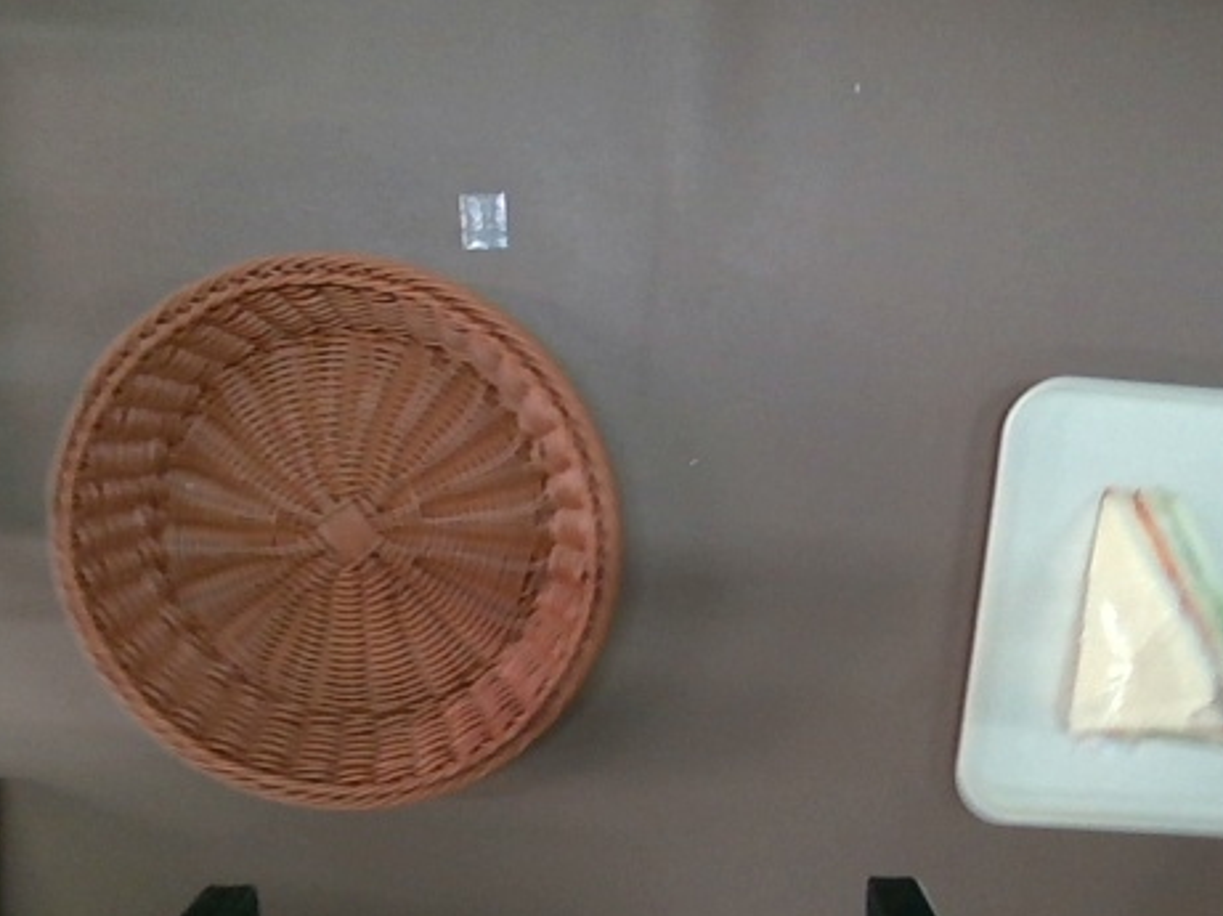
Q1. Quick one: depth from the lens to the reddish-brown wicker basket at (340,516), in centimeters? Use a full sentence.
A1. The z-distance from the camera to the reddish-brown wicker basket at (340,516) is 57.5 cm.

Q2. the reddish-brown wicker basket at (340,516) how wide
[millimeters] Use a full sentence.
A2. The width across the reddish-brown wicker basket at (340,516) works out to 292 mm.

